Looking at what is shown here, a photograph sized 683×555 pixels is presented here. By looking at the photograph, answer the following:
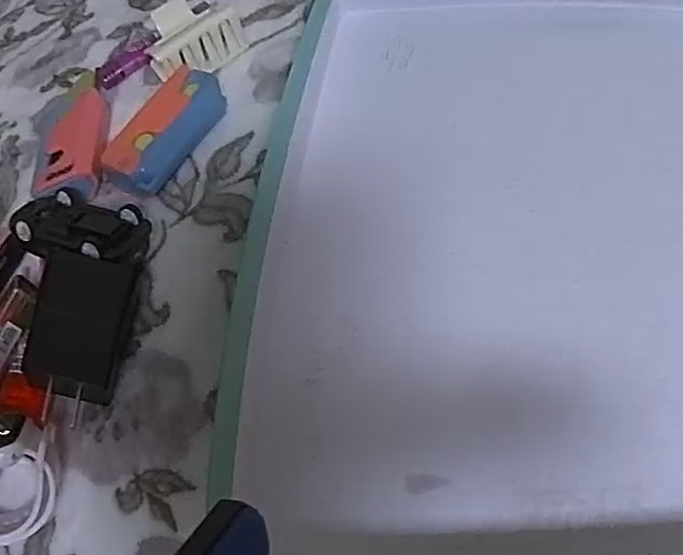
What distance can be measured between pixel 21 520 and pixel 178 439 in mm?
82

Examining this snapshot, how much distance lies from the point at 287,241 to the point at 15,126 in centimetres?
23.4

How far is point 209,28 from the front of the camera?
0.330 m

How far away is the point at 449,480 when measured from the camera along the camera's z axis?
0.679ft

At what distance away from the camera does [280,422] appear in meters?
0.233

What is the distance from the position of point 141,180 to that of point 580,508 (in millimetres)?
236

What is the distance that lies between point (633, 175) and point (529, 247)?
0.058 m

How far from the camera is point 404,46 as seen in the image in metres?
0.323

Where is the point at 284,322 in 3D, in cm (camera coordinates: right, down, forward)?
(-2.3, 1.7, 25.3)

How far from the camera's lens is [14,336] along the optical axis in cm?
25.8

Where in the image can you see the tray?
(592,275)

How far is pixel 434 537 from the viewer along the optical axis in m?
0.199

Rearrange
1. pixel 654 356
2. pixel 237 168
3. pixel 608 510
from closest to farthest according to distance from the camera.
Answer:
pixel 608 510 < pixel 654 356 < pixel 237 168

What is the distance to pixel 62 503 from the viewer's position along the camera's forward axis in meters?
0.239

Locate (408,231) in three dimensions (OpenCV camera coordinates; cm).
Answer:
(2.7, -1.8, 26.1)

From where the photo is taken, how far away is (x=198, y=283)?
27.6 centimetres

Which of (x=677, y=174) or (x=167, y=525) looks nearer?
(x=167, y=525)

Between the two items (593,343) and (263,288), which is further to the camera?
(263,288)
